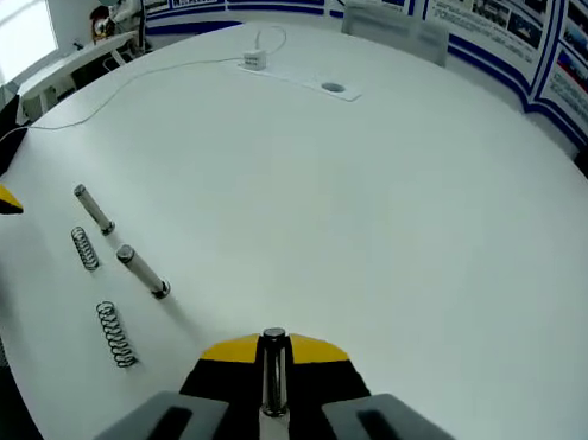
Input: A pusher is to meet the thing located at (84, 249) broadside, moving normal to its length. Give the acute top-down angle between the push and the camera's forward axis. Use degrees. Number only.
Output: 37
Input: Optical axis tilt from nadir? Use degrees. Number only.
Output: 37
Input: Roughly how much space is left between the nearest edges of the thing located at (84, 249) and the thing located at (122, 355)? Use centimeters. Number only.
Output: 4
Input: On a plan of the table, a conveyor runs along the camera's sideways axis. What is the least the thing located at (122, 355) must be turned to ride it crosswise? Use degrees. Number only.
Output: 45
